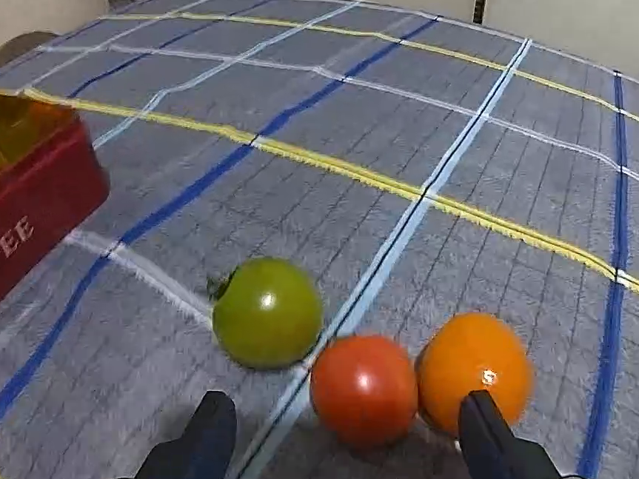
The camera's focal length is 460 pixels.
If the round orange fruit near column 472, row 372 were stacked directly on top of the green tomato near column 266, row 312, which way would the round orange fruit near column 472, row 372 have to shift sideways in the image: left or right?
left
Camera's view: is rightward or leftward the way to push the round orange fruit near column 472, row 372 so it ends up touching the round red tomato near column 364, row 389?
leftward
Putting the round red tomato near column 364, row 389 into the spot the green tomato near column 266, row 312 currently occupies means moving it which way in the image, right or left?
left
